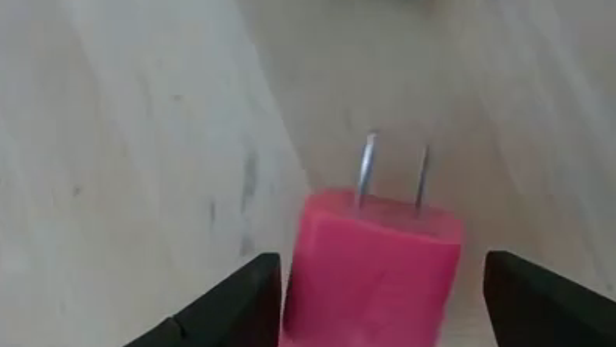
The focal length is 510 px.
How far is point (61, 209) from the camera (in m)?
0.153
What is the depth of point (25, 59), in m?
0.149
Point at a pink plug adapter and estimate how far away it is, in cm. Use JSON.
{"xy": [372, 304], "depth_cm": 9.0}
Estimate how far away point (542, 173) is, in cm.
12.3
